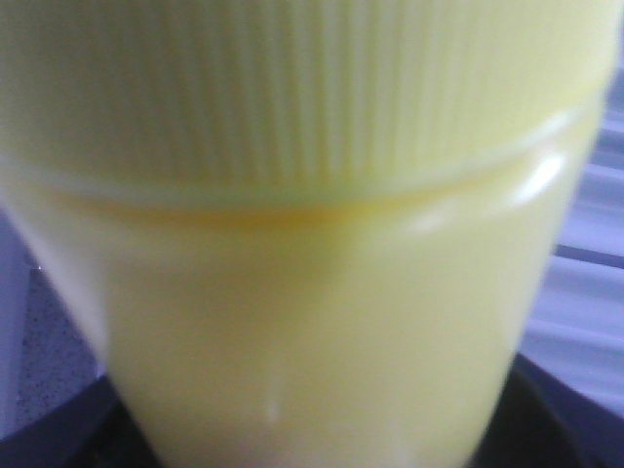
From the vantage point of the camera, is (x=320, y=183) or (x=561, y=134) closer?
(x=320, y=183)

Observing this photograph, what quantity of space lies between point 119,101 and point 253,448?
0.155ft

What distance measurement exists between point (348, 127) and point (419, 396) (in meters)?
0.035

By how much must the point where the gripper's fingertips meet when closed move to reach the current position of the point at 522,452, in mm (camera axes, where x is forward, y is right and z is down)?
(-62, 21, -6)

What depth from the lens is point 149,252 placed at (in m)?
0.047

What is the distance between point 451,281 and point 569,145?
0.216 ft

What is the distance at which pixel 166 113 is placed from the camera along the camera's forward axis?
0.141 feet

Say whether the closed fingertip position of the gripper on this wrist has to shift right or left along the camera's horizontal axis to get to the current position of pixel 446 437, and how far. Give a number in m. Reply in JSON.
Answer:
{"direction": "right", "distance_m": 0.017}

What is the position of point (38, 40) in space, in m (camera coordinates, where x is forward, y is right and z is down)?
(0.040, -0.023, -0.015)

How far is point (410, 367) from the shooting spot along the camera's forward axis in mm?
47

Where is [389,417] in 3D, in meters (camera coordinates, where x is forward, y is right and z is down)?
(0.061, 0.010, 0.025)

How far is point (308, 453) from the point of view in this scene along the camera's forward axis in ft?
0.192

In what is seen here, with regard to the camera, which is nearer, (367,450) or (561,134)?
(367,450)

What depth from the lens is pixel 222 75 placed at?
0.041m

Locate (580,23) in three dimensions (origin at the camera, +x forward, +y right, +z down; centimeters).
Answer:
(6.6, 3.7, -2.7)

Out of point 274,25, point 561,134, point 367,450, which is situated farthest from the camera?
point 561,134

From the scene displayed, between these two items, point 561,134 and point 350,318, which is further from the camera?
point 561,134

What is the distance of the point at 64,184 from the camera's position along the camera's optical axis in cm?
4.9

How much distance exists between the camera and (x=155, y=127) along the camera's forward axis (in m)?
0.044

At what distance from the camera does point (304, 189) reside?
4.6 centimetres

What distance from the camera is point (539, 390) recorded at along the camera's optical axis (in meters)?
0.048

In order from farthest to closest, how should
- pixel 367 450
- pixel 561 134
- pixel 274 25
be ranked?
pixel 561 134 > pixel 367 450 > pixel 274 25

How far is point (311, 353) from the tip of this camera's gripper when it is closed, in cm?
7.4

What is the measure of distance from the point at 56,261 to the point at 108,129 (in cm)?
1.8
